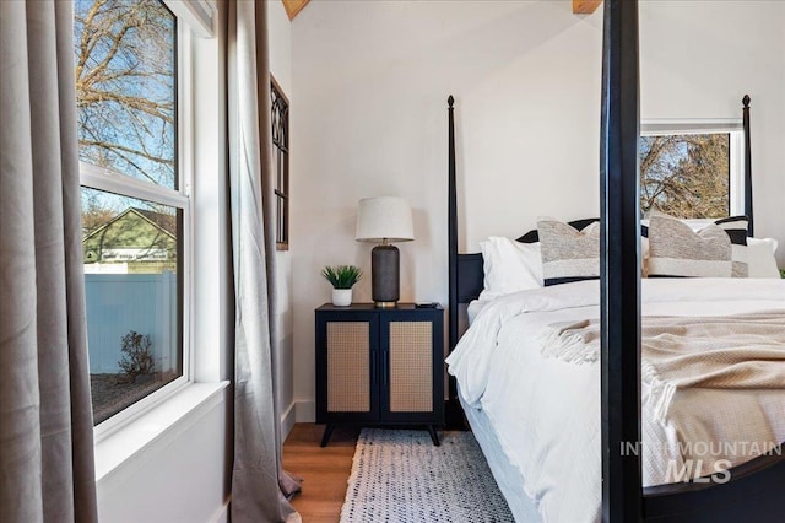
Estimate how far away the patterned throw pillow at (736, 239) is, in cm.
256.6
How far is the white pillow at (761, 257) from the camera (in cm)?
255.1
